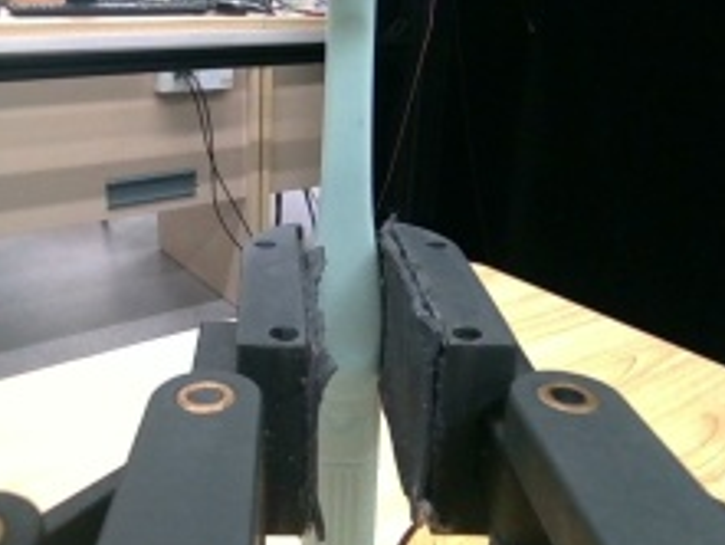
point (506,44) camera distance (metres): 1.44
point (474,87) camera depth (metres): 1.54
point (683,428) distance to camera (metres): 0.41
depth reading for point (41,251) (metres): 2.02
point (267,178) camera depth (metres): 1.64
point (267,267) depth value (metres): 0.09
